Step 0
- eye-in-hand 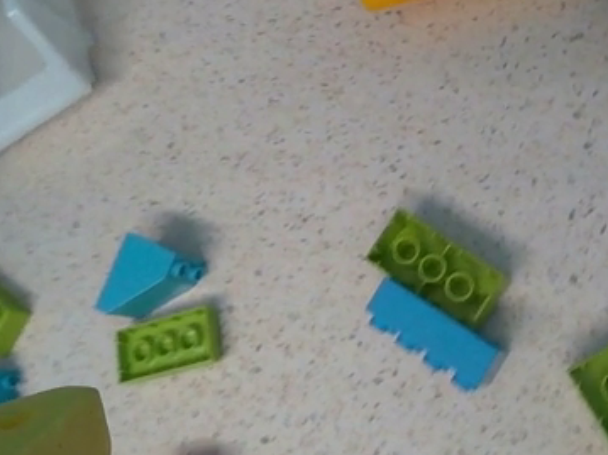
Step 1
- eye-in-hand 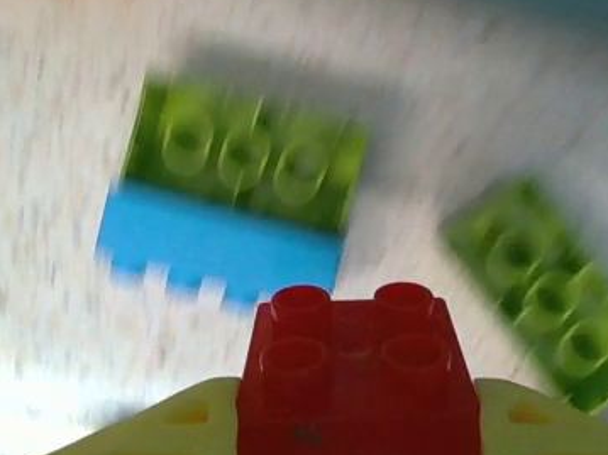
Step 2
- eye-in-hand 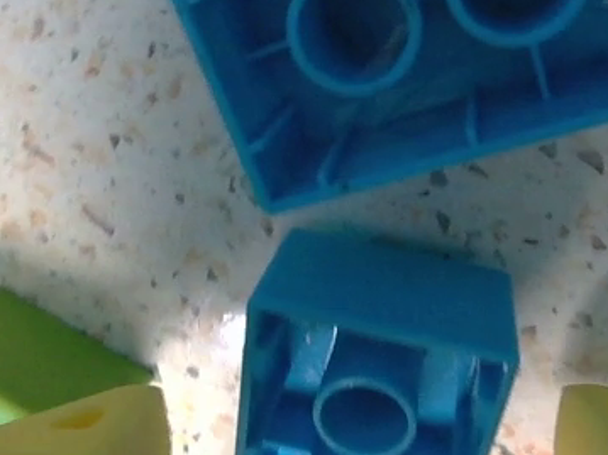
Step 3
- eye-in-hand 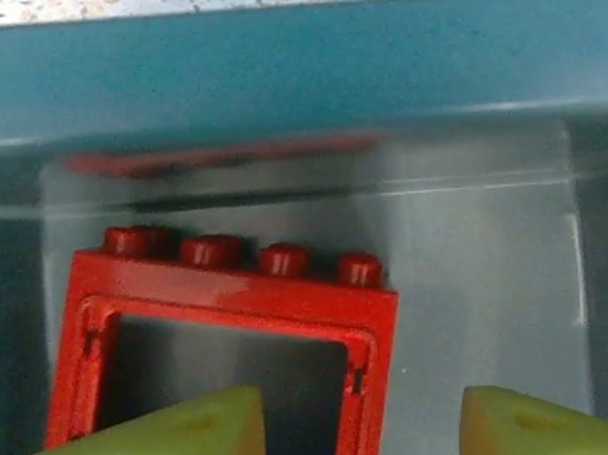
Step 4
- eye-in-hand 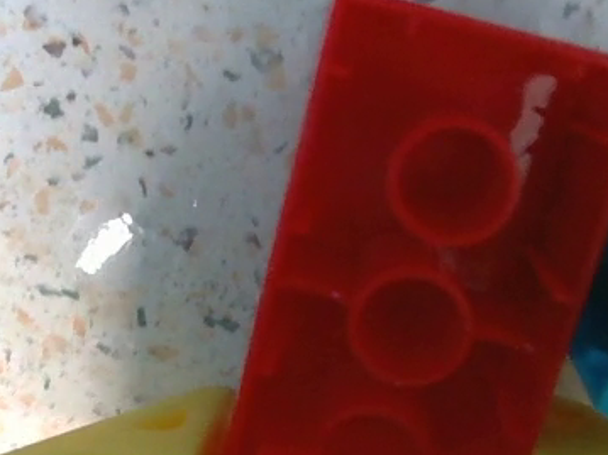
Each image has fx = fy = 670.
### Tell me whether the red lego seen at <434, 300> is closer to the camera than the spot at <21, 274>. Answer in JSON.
{"answer": true}

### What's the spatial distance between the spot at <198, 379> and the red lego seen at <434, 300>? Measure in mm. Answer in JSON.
{"answer_mm": 45}

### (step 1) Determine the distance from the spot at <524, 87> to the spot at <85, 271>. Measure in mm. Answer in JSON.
{"answer_mm": 146}

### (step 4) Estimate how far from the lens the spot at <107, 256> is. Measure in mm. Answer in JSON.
{"answer_mm": 97}

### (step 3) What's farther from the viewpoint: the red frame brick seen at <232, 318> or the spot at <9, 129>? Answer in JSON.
{"answer": "red frame brick seen at <232, 318>"}

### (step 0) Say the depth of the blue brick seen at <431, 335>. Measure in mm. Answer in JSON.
{"answer_mm": 310}

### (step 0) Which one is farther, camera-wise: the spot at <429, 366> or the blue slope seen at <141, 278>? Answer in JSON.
{"answer": "blue slope seen at <141, 278>"}

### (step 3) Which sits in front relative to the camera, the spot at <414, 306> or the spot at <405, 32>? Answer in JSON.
{"answer": "spot at <405, 32>"}

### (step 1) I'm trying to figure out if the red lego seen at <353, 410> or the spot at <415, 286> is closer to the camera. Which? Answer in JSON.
{"answer": "red lego seen at <353, 410>"}

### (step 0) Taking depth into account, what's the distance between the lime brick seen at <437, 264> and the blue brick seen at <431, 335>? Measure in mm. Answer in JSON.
{"answer_mm": 37}

